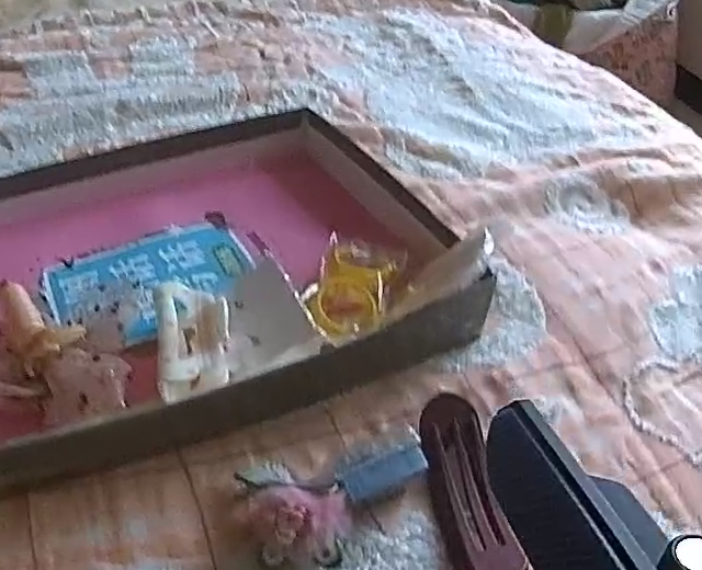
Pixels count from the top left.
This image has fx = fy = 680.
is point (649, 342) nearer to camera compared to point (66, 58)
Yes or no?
yes
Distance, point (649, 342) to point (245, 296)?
24.8 cm
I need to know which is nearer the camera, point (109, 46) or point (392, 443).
point (392, 443)
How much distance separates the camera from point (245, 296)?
36.5 cm
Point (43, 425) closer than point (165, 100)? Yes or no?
yes
